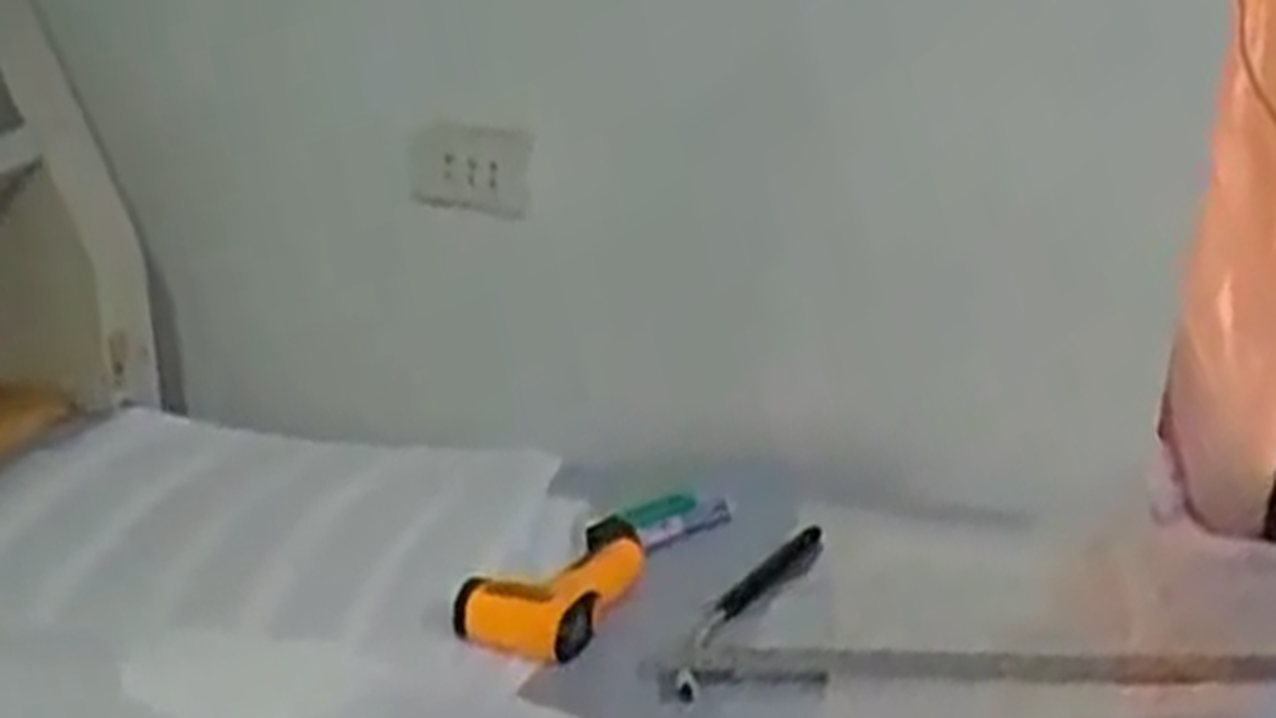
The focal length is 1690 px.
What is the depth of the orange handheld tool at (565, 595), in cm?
113.2
